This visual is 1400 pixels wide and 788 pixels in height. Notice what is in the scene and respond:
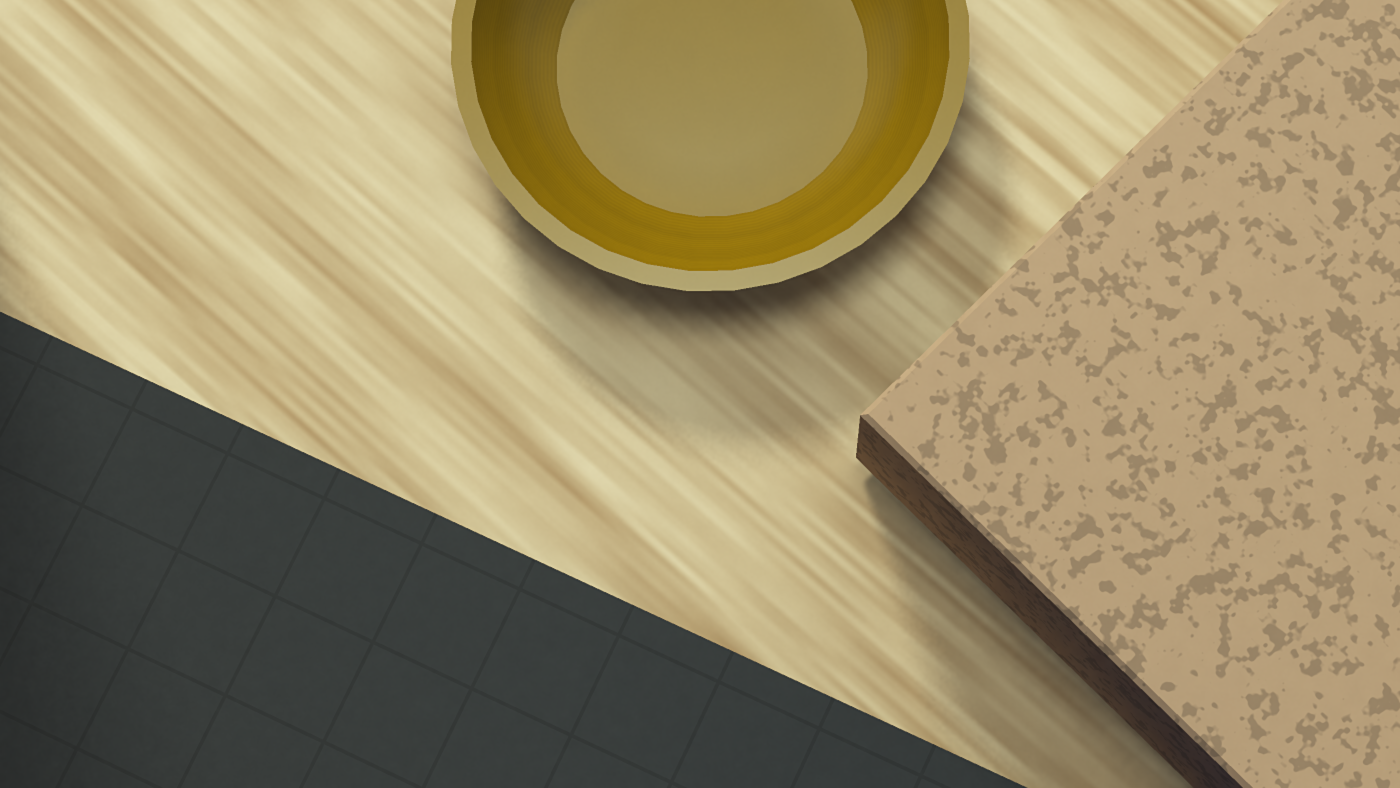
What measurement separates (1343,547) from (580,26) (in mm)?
140

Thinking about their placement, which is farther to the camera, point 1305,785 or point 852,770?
point 852,770

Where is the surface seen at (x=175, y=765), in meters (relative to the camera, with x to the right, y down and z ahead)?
(-0.076, 0.054, 0.452)

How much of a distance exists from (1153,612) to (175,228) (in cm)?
16.0

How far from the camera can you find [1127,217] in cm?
43.4

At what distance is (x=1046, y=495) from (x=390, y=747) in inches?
4.06

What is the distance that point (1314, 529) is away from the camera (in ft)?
1.389

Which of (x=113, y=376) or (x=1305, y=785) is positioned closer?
(x=1305, y=785)

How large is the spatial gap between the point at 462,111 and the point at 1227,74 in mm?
111

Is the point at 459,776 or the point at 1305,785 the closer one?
the point at 1305,785

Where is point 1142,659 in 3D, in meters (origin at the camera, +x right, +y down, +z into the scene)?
(0.060, 0.036, 0.420)

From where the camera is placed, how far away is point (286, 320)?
18.45 inches

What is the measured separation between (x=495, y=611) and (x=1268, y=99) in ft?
0.438

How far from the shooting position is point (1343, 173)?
0.434 metres

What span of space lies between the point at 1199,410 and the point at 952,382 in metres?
0.034

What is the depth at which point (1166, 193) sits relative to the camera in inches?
17.10

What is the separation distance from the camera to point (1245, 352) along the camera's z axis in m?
0.429

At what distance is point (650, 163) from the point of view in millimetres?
468

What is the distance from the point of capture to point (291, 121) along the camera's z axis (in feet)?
1.560

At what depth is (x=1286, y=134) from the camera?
436 millimetres

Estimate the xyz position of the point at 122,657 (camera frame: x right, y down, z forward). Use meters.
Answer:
(-0.085, 0.039, 0.456)
